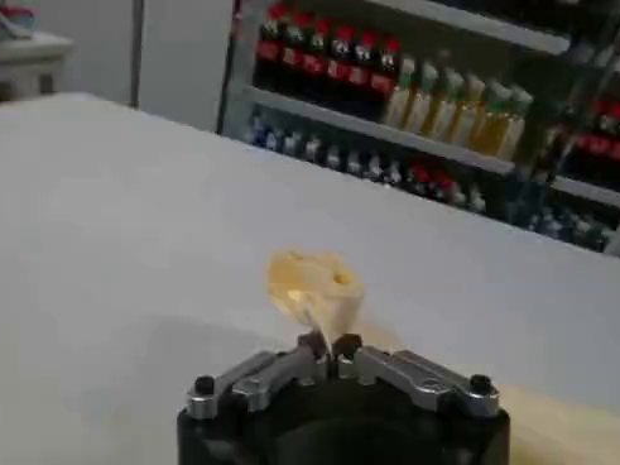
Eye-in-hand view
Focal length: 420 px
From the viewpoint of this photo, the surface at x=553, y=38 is 1.17 meters away.
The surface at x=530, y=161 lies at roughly 1.22 meters from the camera.
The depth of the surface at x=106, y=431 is 0.21 meters.
